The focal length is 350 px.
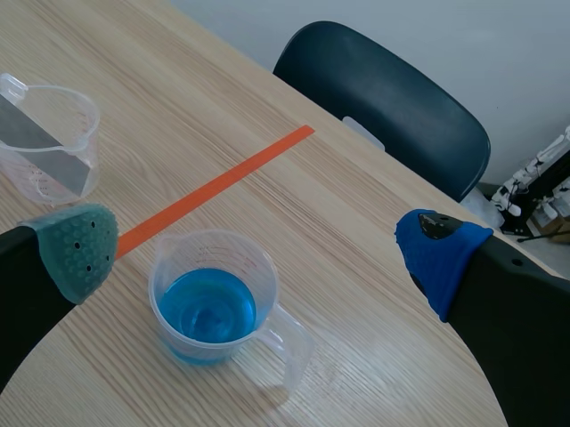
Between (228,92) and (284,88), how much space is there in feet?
0.336

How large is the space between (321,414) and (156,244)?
223 millimetres

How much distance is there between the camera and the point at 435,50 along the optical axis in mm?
1184

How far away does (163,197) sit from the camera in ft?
1.278

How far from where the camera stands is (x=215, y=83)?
546 millimetres

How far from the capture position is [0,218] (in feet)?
1.062

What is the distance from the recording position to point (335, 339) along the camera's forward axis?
1.123 ft

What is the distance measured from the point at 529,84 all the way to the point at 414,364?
131.9 cm

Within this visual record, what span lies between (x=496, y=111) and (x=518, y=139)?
0.625ft

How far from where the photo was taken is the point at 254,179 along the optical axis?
0.443 m

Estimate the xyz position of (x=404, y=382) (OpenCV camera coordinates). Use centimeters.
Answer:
(11.0, 16.5, 33.4)

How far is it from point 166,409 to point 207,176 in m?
0.252

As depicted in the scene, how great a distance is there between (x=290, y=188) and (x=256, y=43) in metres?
0.814

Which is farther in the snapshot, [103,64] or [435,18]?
[435,18]

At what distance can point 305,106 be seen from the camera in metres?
0.574

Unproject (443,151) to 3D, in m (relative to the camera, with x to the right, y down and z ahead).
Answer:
(0.252, -0.099, 0.571)

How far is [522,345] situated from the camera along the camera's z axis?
0.232 ft

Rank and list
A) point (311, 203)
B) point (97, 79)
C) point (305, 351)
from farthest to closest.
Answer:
point (97, 79) > point (311, 203) > point (305, 351)

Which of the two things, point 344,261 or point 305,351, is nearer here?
point 305,351

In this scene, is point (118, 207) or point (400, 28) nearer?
point (118, 207)

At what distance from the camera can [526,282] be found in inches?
2.69

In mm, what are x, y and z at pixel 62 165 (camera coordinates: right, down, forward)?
(-198, -40, 299)

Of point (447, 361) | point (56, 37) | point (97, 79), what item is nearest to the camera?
point (447, 361)
